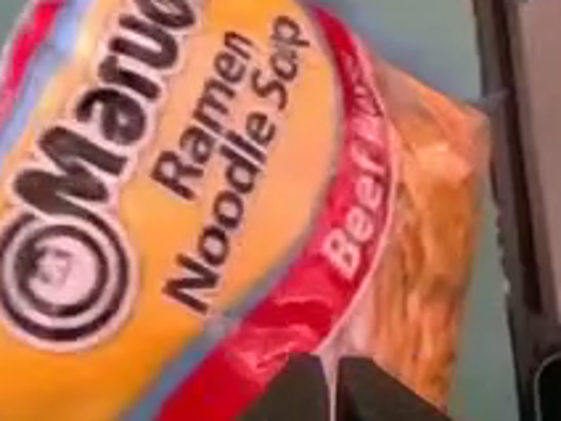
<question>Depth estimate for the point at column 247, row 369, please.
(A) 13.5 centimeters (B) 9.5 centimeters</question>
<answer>(A)</answer>
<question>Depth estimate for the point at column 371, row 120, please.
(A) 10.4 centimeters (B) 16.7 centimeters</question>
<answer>(B)</answer>
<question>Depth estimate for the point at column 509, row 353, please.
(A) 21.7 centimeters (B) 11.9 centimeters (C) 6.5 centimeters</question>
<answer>(A)</answer>
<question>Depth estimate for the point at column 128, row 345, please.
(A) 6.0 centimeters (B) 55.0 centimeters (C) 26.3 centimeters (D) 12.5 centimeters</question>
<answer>(D)</answer>
